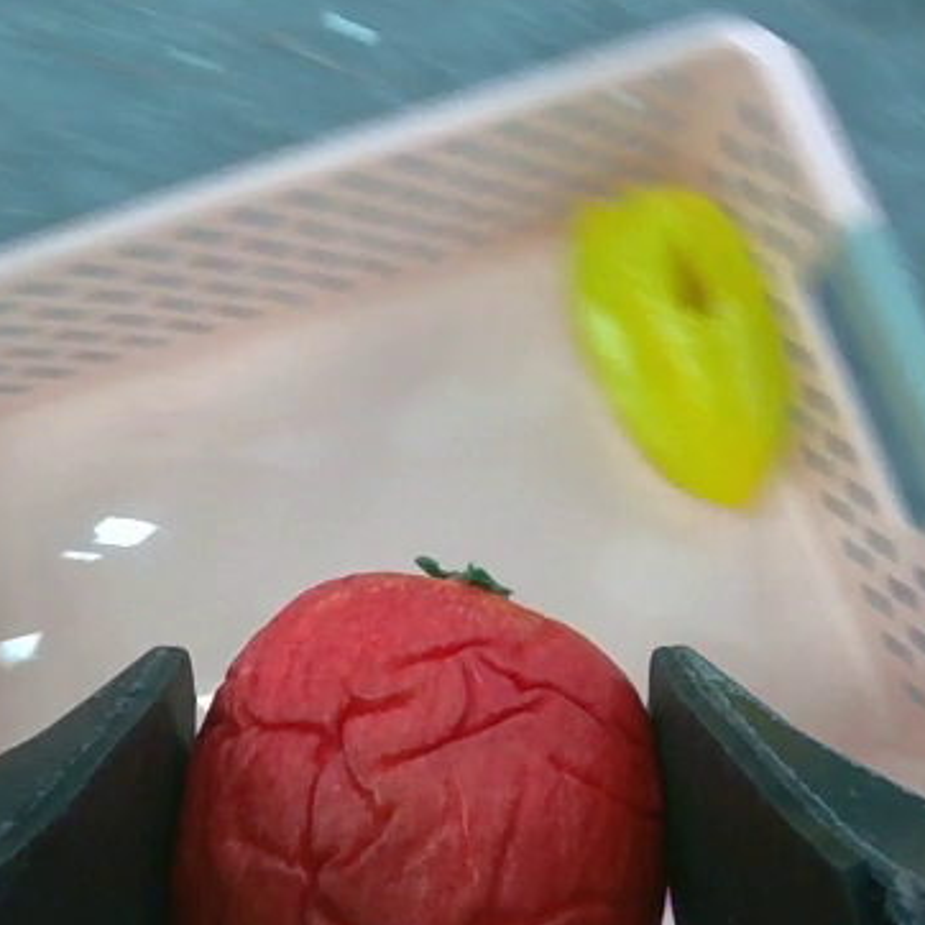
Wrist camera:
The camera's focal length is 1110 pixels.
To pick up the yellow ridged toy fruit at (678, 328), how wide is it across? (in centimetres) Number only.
5.2
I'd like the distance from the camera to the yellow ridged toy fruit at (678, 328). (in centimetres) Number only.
31.4
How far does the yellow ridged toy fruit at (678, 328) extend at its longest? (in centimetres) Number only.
9.8
